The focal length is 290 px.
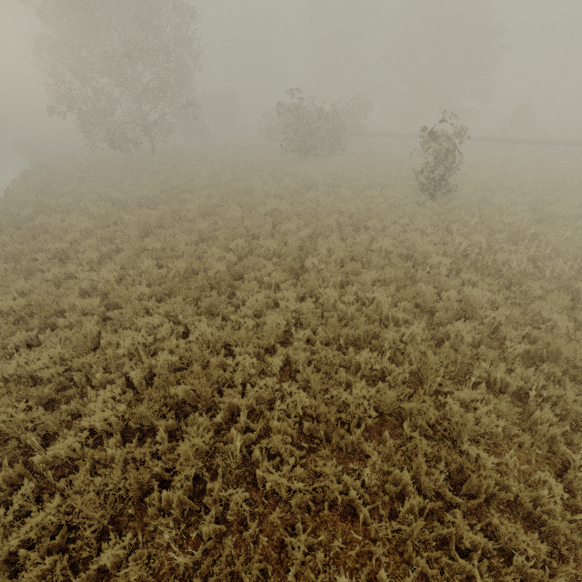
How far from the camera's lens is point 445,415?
4.58 metres

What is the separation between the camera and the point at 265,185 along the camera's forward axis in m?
16.9

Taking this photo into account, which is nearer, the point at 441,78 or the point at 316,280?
the point at 316,280

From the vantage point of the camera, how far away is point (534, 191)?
515 inches

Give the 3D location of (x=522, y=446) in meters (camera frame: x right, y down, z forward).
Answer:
(3.43, 2.31, 4.31)

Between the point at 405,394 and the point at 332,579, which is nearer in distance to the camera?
the point at 332,579

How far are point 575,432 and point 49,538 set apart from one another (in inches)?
286

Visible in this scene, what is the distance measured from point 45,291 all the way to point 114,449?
5423 mm

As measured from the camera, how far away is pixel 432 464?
4.13 meters

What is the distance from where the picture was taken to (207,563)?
3.20 meters

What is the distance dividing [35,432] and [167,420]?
2.16m

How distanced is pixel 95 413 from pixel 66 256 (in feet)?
25.1

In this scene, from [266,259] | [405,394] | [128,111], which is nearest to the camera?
[405,394]

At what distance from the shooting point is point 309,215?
1142 cm

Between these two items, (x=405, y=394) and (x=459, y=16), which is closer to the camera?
(x=405, y=394)

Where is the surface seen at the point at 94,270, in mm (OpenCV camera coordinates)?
(-6211, -645, 9180)

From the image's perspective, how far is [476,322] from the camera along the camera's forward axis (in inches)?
239

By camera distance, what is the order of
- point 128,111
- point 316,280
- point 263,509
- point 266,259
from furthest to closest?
point 128,111 → point 266,259 → point 316,280 → point 263,509

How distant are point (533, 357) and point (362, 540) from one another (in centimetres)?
480

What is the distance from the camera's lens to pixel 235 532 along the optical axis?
359 centimetres
